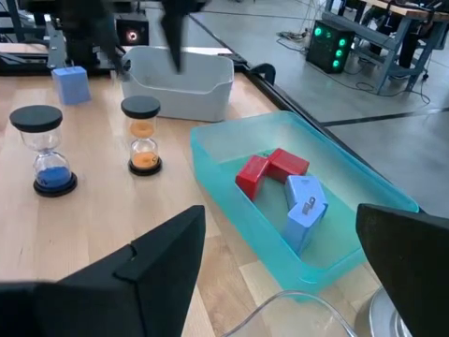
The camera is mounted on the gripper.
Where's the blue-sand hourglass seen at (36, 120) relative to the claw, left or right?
left
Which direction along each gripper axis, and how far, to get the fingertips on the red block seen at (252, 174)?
1.6 cm to the left, 8.8 cm down, 26.1 cm forward
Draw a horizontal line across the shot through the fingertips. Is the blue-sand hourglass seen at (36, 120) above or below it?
above
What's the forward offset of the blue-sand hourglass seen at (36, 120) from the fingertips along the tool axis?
21.3 cm
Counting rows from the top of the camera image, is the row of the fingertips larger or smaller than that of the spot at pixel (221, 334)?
smaller
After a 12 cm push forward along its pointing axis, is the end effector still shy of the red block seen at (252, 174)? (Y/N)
Y
